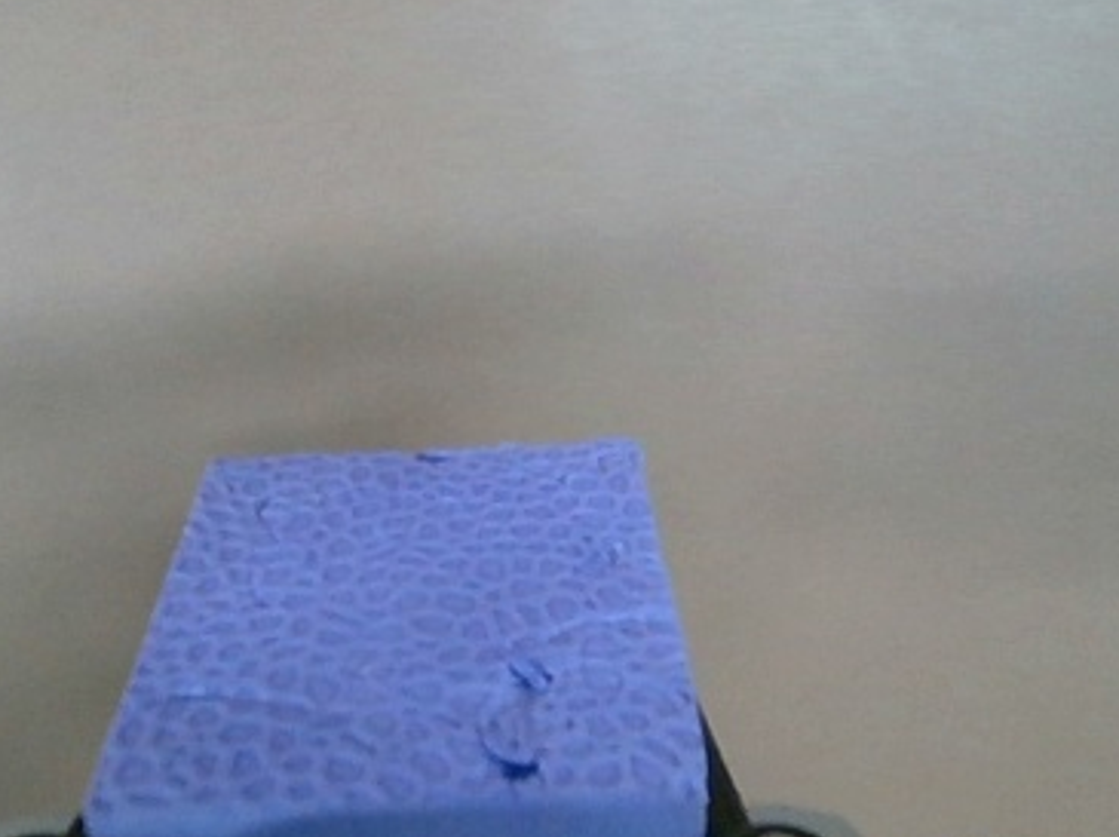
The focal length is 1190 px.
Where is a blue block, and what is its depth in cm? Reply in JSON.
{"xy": [400, 777], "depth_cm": 11.2}
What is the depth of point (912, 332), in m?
0.319
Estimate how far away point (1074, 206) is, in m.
0.312
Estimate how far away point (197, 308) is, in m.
0.330
